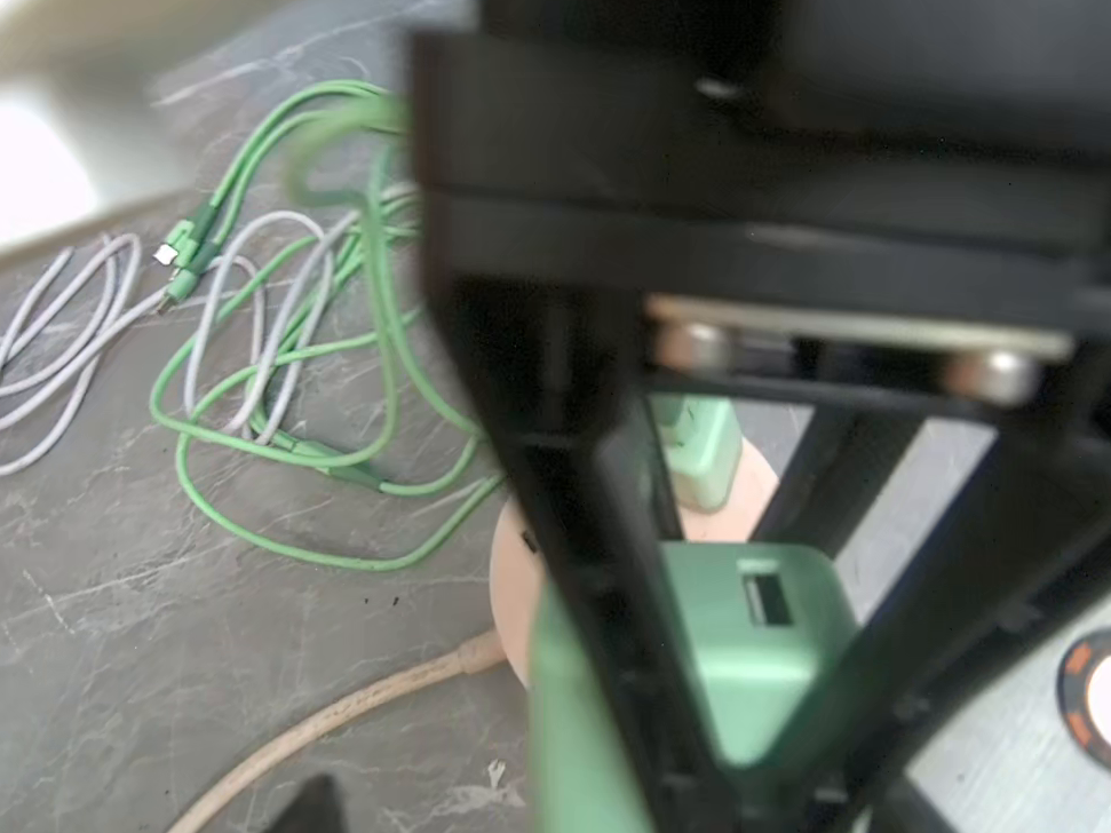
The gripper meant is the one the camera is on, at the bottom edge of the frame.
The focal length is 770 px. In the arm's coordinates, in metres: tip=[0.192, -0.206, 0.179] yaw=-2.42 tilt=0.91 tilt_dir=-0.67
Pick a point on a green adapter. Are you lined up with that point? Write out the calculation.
Green adapter: at (753, 681)
Spot straight below the gripper: (613, 813)
Offset right in the picture ≈ 0.019 m
Offset up in the picture ≈ 0.014 m
Picture right, in the arm's axes = (cos(yaw), sin(yaw)) = (cos(-2.42), sin(-2.42)) = (-0.751, -0.661)
Picture up, in the arm's axes = (-sin(yaw), cos(yaw)) = (0.661, -0.751)
Move = offset right × picture right + offset up × picture up = 0.019 × (-0.751, -0.661) + 0.014 × (0.661, -0.751) = (-0.005, -0.023) m
Target = tip + move = (0.192, -0.206) + (-0.005, -0.023) = (0.187, -0.229) m
Length of the move = √((-0.005)² + (-0.023)²) = 0.024 m
Lined up (within 0.02 m)? 0.024 ≥ 0.02, so no
